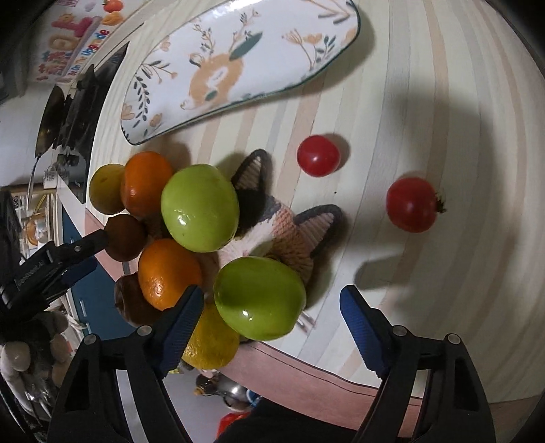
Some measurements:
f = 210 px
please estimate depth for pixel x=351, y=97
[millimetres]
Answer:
115 millimetres
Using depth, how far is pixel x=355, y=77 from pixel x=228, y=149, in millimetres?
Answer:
115 millimetres
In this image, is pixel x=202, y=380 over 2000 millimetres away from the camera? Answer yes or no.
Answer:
No
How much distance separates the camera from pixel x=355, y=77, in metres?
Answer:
0.111 metres
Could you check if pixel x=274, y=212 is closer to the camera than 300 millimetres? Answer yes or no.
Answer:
Yes
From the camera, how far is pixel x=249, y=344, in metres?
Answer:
0.173 metres
